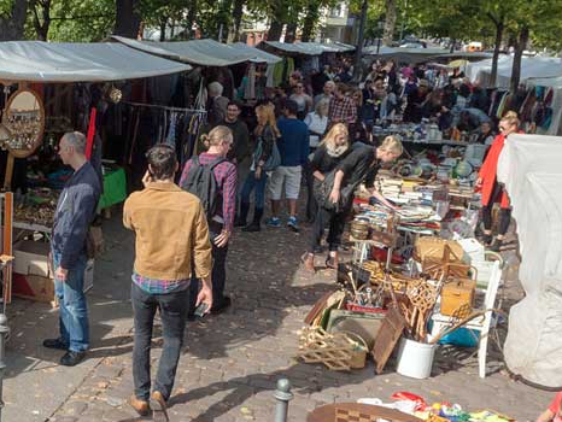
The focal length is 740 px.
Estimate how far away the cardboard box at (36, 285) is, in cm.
679.7
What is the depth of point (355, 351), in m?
6.020
